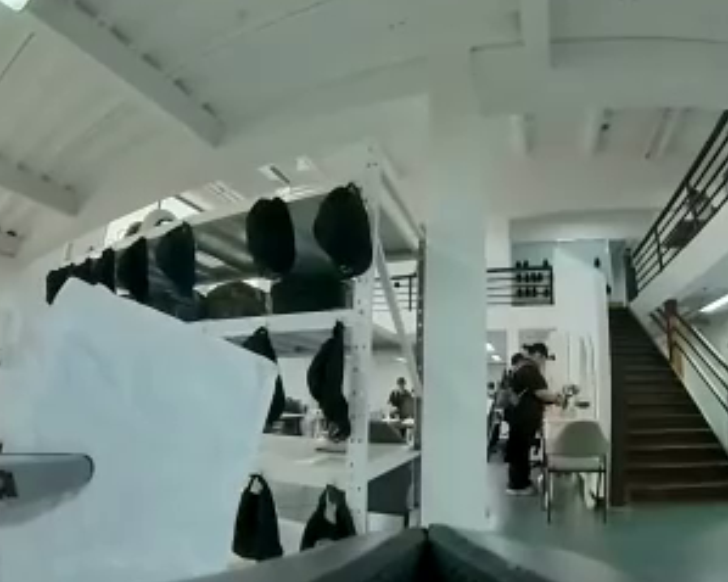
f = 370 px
Tell me the distance from the viewpoint to point (x=225, y=149). Roughly is fine. Answer in a sentence.
In this image, the depth of point (x=225, y=149) is roughly 221 centimeters.
Tell me how far into the scene point (x=176, y=137) sits, measured from the camera. Roughly is fine. Answer in a sentence.
Along the camera's viewing axis, point (x=176, y=137) is 243 centimeters out.
Of point (x=497, y=42) and point (x=592, y=361), which is a longer way from the camera? Answer in a sentence.
For point (x=497, y=42) versus point (x=592, y=361), the deeper object is point (x=592, y=361).
Quick check: how far is point (x=249, y=495) from point (x=225, y=149)? Roughly is fine. Answer in a sentence.
Between point (x=249, y=495) and point (x=225, y=149), the distance is 199 centimeters.
Which sits in front relative to the camera, point (x=359, y=512) or point (x=412, y=66)? Answer in a sentence.
Of point (x=412, y=66) and point (x=359, y=512), the one nearer the lens is point (x=359, y=512).
Taking depth into account, what's the distance between point (x=359, y=512) and point (x=497, y=42)? Roughly is fine. Answer in a sentence.
The distance of point (x=359, y=512) from point (x=497, y=42) is about 201 centimeters.
